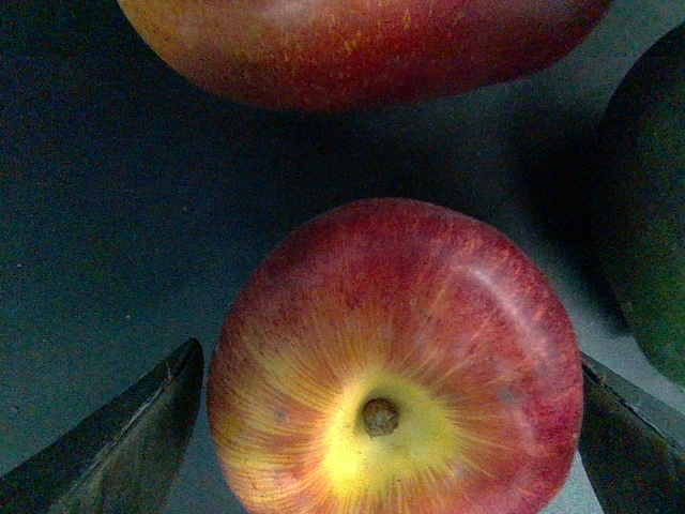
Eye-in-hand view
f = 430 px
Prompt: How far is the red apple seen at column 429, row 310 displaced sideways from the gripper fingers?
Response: Right 0.6 centimeters.

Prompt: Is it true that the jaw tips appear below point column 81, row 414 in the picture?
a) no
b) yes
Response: a

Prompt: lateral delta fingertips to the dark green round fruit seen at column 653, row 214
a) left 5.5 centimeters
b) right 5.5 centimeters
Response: b

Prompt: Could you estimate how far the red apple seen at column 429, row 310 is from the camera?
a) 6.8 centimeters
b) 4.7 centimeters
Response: a

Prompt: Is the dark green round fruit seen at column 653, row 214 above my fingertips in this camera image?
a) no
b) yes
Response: b

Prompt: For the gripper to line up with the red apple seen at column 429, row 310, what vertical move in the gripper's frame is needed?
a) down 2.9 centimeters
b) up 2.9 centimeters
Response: b

